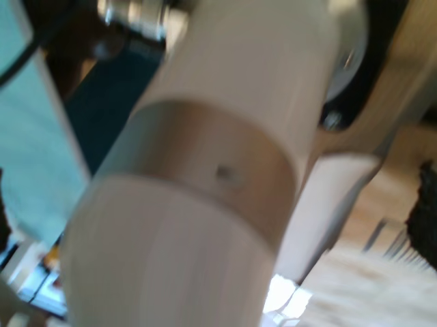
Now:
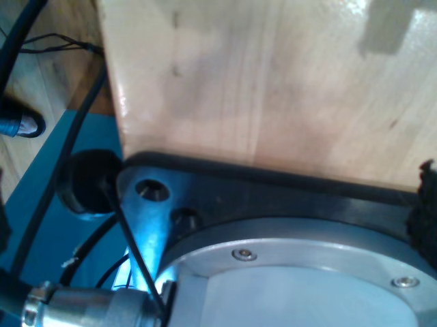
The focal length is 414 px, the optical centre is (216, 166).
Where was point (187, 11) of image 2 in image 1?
out of view
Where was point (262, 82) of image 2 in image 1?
out of view
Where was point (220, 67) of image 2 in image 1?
out of view
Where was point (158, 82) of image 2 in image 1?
out of view
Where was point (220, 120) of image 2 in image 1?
out of view
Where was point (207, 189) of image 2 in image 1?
out of view
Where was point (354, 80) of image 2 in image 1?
out of view
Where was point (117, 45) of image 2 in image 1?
out of view
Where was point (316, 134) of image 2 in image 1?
out of view
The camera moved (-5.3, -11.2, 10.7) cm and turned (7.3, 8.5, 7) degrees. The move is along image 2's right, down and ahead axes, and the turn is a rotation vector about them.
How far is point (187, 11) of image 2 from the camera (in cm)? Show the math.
Match in image 1: out of view, so can't triangulate
Estimated depth ≈ 9.9 cm
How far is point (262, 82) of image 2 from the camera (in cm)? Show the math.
Match in image 1: out of view, so can't triangulate
Estimated depth ≈ 11.0 cm
